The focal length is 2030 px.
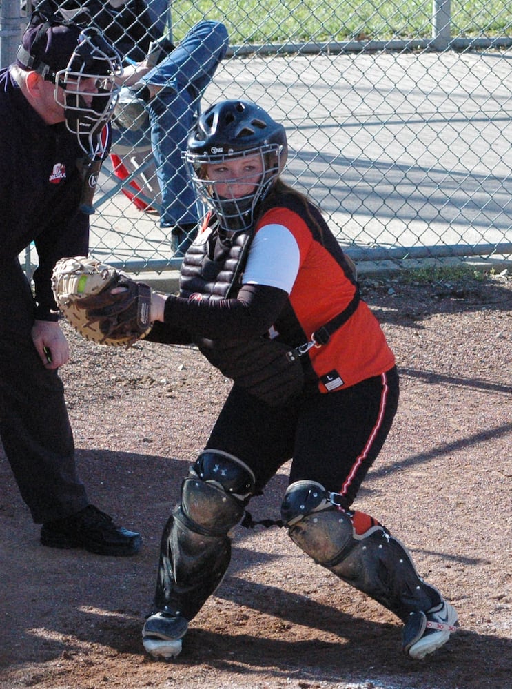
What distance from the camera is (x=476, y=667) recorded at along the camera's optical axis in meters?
5.89

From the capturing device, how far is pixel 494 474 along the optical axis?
8.66m

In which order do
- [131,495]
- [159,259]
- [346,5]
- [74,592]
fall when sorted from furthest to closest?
[346,5]
[159,259]
[131,495]
[74,592]

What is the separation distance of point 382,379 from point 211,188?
824 millimetres

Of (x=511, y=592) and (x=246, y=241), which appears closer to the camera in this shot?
(x=246, y=241)

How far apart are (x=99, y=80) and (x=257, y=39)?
18304 millimetres

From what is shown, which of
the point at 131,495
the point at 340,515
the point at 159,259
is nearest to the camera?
the point at 340,515

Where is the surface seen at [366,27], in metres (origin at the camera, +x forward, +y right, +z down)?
(24.89, 1.36, -3.90)

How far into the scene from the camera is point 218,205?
5891mm

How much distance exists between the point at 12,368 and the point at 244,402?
1179 mm

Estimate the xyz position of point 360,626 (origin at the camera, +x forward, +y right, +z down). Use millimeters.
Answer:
(6480, 335, 903)

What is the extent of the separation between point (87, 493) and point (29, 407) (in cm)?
111

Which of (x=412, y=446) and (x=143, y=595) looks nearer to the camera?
(x=143, y=595)

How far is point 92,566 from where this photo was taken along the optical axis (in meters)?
7.23

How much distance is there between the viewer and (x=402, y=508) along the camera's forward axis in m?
8.09

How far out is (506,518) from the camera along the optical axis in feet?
26.0

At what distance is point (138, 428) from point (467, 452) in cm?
157

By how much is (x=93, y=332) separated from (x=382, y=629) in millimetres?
1491

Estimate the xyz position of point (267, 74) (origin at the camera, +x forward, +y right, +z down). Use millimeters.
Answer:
(22547, 130, -3003)

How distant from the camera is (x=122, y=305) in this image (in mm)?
5535

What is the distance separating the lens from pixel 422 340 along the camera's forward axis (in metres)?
11.3

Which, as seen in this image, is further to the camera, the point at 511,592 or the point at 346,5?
the point at 346,5

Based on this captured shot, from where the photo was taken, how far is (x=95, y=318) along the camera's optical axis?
18.3ft
